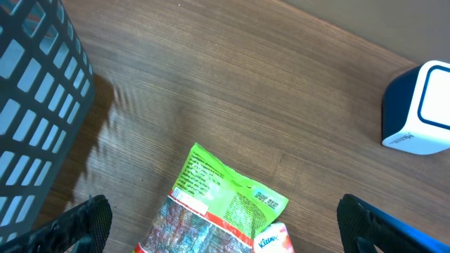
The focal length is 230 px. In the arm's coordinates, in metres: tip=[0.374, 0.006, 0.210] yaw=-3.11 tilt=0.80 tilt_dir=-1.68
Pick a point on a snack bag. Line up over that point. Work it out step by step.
Snack bag: pixel (219, 208)
Spot straight below the gripper: (201, 206)
Offset right in the picture: about 0.022 m
Offset up in the picture: about -0.002 m
Picture right, in the arm's axes = (cos(yaw), sin(yaw)) = (cos(-3.11), sin(-3.11)) = (-1.000, -0.032)
Picture up, in the arm's axes = (-sin(yaw), cos(yaw)) = (0.032, -1.000)
Move = offset right * picture right + offset up * picture up = 0.022 * (-1.000, -0.032) + (-0.002) * (0.032, -1.000) = (-0.022, 0.001) m
New position = tip + move = (0.374, 0.006) + (-0.022, 0.001) = (0.352, 0.007) m
Distance to move = sqrt((-0.022)^2 + 0.001^2) = 0.022 m
Lined up before the move (within 0.02 m)? 0.022 >= 0.02, so no
